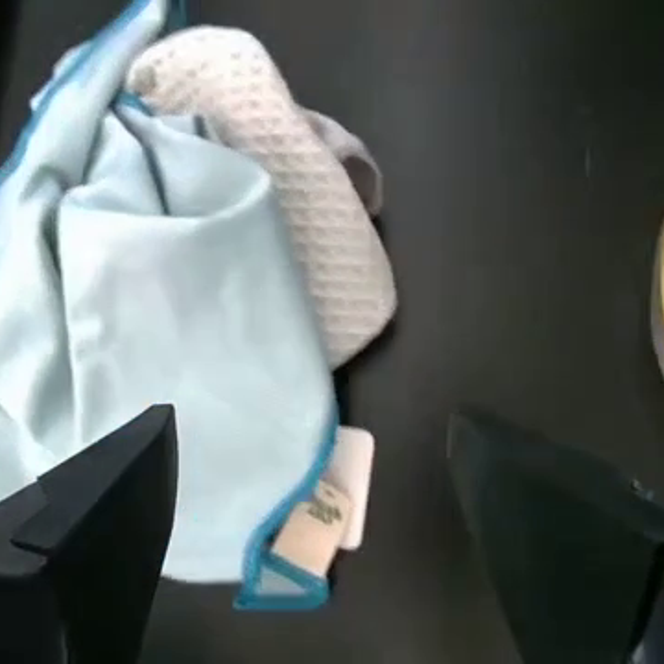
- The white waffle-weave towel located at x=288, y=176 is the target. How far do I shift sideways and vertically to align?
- Move 0.2 cm to the left and 3.6 cm up to align with the white waffle-weave towel located at x=288, y=176.
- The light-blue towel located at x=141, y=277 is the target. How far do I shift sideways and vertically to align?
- Move 5.4 cm to the left and 0.4 cm up to align with the light-blue towel located at x=141, y=277.
